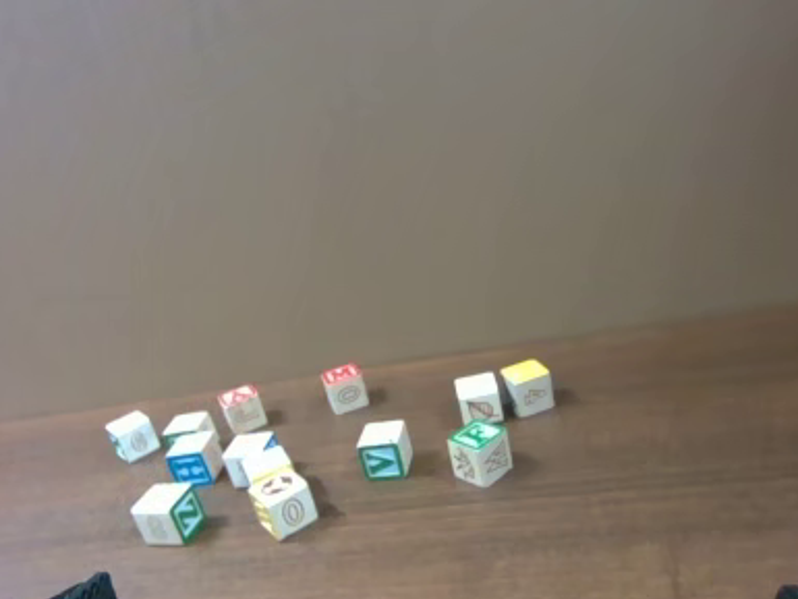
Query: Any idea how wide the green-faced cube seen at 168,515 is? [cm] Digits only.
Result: 4
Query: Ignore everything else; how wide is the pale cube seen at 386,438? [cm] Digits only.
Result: 4
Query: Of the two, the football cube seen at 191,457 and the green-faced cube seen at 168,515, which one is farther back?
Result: football cube
